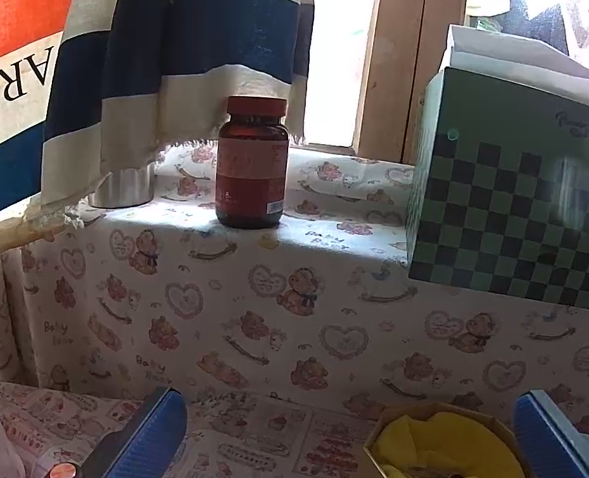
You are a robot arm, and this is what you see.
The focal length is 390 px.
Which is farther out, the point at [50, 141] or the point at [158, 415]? the point at [50, 141]
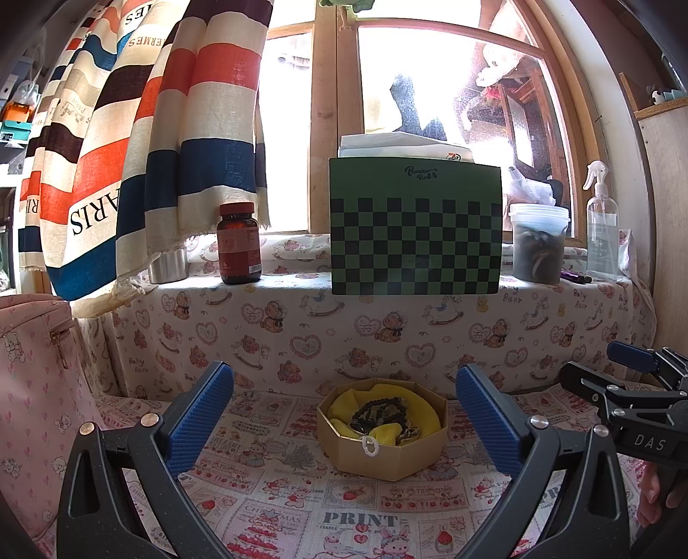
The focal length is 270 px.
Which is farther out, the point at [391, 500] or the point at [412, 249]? the point at [412, 249]
